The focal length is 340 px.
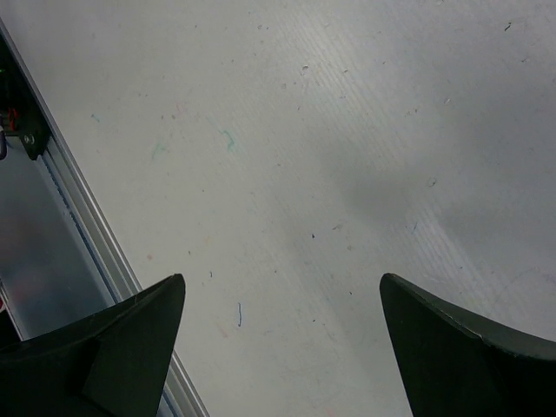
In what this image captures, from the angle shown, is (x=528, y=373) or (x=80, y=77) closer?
(x=528, y=373)

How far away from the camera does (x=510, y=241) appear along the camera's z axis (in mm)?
166

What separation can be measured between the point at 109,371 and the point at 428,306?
8.9 centimetres

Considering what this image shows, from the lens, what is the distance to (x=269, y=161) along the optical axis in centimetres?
23.9

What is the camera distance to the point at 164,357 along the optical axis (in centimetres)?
12.2

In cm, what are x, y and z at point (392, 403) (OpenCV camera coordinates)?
(7.2, 12.8, 22.8)

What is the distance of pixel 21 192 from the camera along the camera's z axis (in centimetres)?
53.8

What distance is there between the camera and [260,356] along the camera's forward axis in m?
0.30

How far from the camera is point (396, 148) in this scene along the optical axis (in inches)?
7.36

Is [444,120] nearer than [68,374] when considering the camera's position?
No

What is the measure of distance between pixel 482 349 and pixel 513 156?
0.12m

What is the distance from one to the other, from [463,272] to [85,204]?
0.42 m

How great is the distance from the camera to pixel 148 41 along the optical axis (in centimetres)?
28.3

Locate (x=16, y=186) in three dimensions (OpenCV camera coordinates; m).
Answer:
(-0.430, -0.045, 0.542)

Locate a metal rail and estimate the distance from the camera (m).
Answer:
(78, 216), 0.437 m

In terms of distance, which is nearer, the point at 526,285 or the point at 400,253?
the point at 526,285

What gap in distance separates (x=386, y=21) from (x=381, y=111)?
4.5 cm

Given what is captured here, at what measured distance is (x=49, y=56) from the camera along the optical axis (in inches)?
15.29
